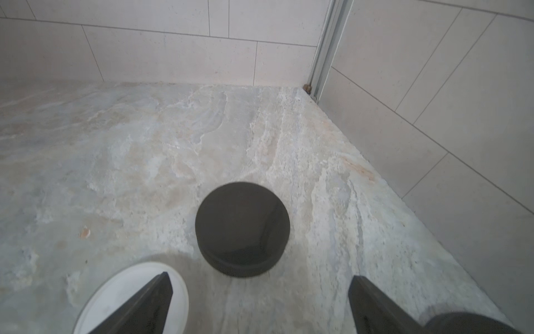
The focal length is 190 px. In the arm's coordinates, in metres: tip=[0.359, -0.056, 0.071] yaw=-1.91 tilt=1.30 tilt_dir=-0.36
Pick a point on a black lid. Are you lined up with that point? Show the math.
Black lid: at (242, 221)
Where the gripper would land, going straight down: (251, 318)
Offset right in the image ≈ -0.012 m
Offset up in the image ≈ 0.065 m
Image right, in the arm's axes = (cos(yaw), sin(yaw)) = (cos(-1.91), sin(-1.91)) = (-0.333, -0.943)
Image up, in the arm's axes = (-sin(yaw), cos(yaw)) = (0.943, -0.333)
Move = offset right * image right + offset up * image up = -0.012 * (-0.333, -0.943) + 0.065 * (0.943, -0.333) = (0.065, -0.010) m
Goal = tip + move = (0.359, -0.056) + (0.065, -0.010) = (0.424, -0.066) m
Length of the move = sqrt(0.065^2 + (-0.010)^2) = 0.066 m
Lined up (within 0.02 m)? 0.066 >= 0.02, so no
